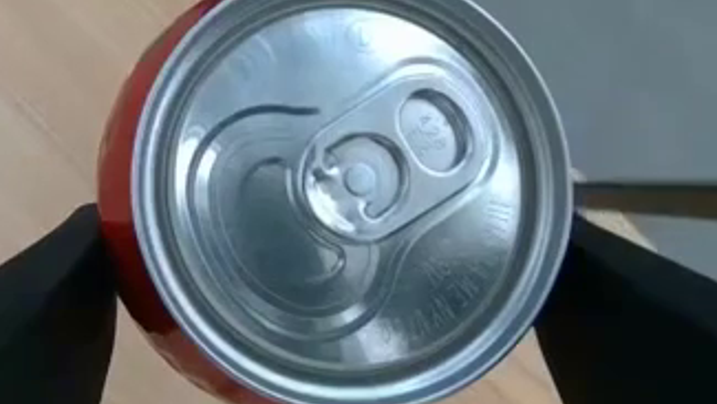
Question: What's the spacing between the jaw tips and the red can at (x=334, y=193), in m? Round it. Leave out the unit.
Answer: 0.02

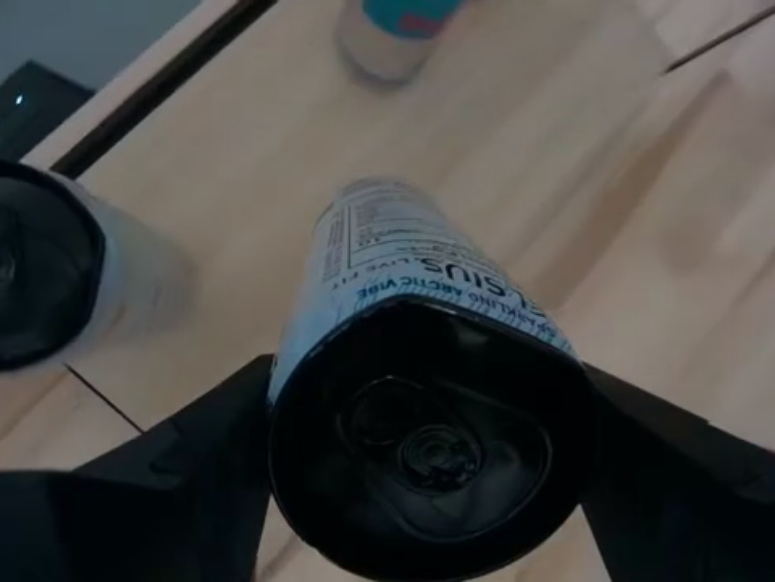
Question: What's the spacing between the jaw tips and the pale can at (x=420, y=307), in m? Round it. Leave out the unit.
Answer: 0.04

